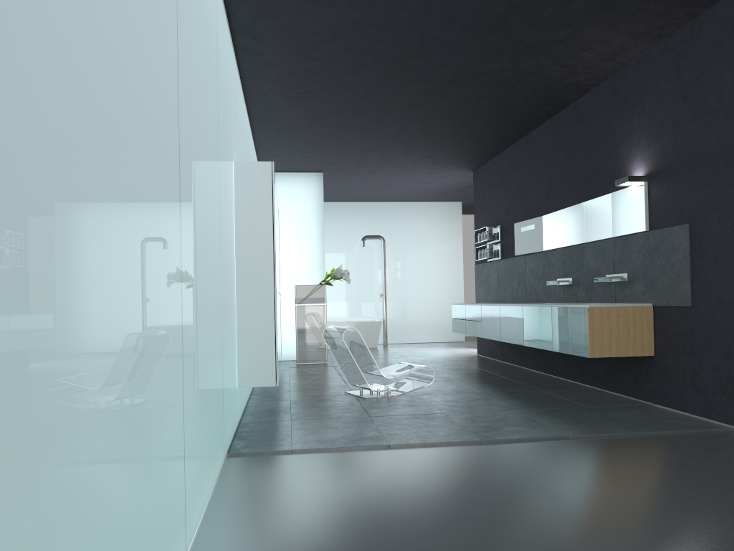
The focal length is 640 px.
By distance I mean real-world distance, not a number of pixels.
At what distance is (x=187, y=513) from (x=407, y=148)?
8.83m

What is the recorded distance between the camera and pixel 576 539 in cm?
316

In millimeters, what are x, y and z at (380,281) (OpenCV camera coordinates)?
(370, -205, 16807)

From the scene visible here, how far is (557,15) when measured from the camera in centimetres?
589

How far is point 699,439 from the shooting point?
5.24 meters

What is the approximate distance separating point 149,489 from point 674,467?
12.0 ft

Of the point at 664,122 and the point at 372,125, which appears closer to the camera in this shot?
the point at 664,122

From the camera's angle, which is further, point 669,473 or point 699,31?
point 699,31

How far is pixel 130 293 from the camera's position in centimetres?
204

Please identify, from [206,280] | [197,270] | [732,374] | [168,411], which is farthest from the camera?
[732,374]

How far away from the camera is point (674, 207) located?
6.40 metres

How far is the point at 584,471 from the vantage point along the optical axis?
436 centimetres

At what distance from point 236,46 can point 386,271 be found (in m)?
10.7

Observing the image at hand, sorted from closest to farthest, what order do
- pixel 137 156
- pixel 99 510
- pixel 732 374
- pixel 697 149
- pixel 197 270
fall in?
1. pixel 99 510
2. pixel 137 156
3. pixel 197 270
4. pixel 732 374
5. pixel 697 149

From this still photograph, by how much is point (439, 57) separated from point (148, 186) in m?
5.23

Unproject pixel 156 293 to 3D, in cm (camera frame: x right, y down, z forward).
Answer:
(-81, 1, 245)

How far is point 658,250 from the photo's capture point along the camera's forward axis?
21.8ft

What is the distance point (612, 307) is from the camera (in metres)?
6.72

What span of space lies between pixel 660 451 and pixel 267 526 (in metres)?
3.14

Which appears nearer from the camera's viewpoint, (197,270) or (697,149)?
(197,270)

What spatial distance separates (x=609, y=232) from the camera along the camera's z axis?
7608 millimetres

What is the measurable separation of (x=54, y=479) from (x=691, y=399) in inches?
244

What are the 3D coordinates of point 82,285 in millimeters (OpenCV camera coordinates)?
(-702, -10, 1565)
